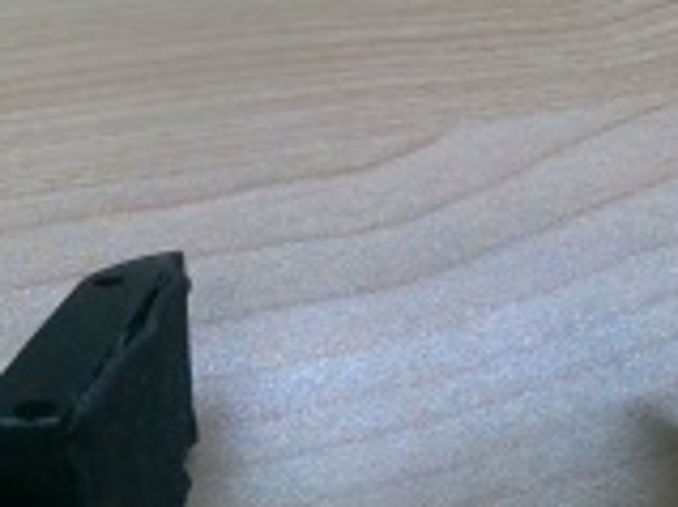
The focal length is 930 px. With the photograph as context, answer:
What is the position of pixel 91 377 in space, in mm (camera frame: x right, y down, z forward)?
(-19, 10, 72)

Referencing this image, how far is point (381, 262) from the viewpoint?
0.123m

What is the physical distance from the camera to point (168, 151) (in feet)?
0.434

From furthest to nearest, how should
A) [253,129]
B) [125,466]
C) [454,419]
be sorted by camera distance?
1. [253,129]
2. [454,419]
3. [125,466]

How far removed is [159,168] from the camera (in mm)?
131

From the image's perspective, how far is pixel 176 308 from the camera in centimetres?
9.0

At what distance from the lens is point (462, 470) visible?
0.356 ft

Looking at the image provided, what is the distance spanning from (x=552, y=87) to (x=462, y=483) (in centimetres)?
6.2

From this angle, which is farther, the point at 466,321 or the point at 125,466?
the point at 466,321

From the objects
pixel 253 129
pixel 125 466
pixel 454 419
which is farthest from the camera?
pixel 253 129

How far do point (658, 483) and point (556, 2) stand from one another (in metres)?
0.077

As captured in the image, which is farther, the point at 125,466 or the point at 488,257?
the point at 488,257

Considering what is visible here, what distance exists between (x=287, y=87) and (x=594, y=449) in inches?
2.66

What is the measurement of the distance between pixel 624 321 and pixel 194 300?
56mm

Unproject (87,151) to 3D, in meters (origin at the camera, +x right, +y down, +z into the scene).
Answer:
(-0.036, -0.014, 0.132)

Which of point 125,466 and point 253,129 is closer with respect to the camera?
point 125,466

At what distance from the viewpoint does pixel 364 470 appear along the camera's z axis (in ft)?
0.356

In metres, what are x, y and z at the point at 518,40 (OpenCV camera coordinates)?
(0.028, -0.033, 0.142)

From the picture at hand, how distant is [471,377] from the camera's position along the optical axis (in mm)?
114

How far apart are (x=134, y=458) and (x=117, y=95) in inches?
2.91

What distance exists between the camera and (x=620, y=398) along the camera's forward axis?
0.113 m

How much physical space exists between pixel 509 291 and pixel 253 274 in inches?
1.32

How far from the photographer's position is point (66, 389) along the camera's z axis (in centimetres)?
7.0
